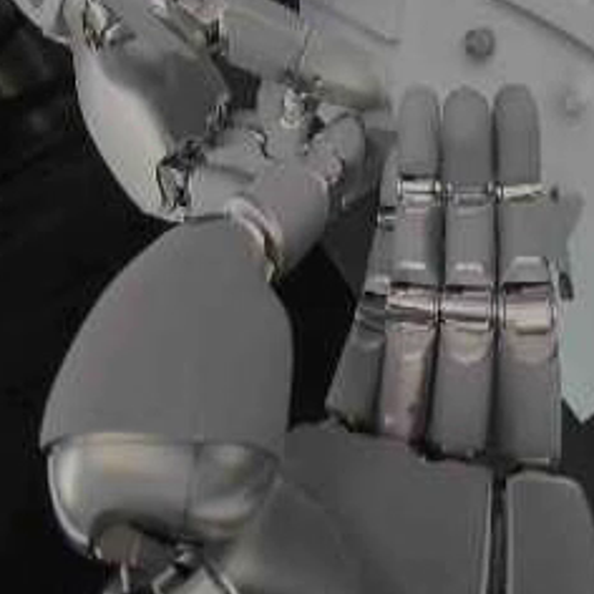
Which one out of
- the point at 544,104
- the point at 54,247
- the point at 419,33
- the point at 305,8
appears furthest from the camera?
the point at 54,247

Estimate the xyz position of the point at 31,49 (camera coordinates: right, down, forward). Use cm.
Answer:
(-112.5, -77.3, 100.9)

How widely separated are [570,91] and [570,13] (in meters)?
0.03

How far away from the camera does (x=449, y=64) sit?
184 mm

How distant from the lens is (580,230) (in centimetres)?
15.1

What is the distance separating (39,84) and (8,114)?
18.1cm

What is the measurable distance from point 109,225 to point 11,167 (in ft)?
2.52

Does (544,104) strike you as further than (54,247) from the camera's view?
No

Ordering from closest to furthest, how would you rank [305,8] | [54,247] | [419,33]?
[419,33] < [305,8] < [54,247]

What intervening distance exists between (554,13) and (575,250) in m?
0.11

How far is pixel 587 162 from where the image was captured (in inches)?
5.21

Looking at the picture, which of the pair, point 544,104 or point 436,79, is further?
point 436,79

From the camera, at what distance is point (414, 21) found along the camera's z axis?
192mm

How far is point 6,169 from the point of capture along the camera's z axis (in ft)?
4.00

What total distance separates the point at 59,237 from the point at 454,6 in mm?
1281

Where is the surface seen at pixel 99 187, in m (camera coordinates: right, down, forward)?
(-0.772, -0.318, 1.174)

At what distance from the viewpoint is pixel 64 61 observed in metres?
1.12

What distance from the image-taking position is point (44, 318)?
85.9 centimetres

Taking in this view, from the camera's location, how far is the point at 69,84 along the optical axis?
120.1 cm

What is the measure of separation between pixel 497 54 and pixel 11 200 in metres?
1.71

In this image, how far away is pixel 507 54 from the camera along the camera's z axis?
147mm

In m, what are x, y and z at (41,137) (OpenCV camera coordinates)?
(-1.198, -0.547, 1.256)
